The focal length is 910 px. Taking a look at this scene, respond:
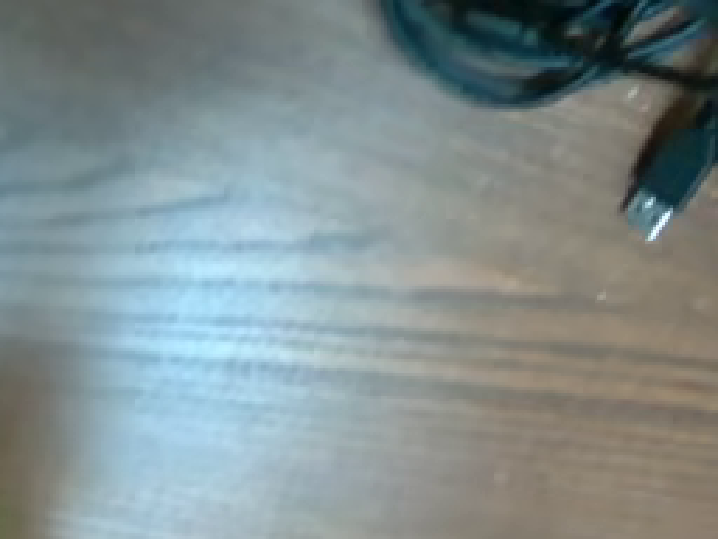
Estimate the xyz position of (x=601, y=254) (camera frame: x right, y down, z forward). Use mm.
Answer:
(80, -6, 306)

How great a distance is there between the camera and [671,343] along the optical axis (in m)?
0.330

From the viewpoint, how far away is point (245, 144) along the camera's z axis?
0.269m

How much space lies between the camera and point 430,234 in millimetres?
293

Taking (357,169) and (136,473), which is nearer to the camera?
(357,169)

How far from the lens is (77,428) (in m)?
0.317

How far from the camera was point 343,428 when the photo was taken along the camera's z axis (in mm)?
331

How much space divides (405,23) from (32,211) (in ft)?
0.409

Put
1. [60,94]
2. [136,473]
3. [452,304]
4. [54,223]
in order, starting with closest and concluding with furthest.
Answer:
1. [60,94]
2. [54,223]
3. [452,304]
4. [136,473]

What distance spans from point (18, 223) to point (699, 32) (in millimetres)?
211

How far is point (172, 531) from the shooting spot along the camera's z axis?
34.8 centimetres

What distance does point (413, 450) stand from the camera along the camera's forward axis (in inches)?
13.41

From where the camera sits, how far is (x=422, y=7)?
25.0 centimetres

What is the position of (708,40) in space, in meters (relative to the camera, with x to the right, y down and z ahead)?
(0.103, -0.068, 0.268)

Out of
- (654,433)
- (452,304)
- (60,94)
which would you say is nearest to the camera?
(60,94)

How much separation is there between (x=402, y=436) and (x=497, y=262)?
77 mm

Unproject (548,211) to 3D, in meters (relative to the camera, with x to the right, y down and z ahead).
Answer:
(0.060, -0.019, 0.294)

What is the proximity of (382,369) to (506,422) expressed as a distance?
0.176ft

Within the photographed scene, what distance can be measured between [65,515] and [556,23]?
242 millimetres

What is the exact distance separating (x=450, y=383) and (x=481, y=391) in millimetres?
12

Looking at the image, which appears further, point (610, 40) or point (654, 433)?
point (654, 433)

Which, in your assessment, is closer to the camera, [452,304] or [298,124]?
[298,124]

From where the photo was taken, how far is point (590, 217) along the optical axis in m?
0.298
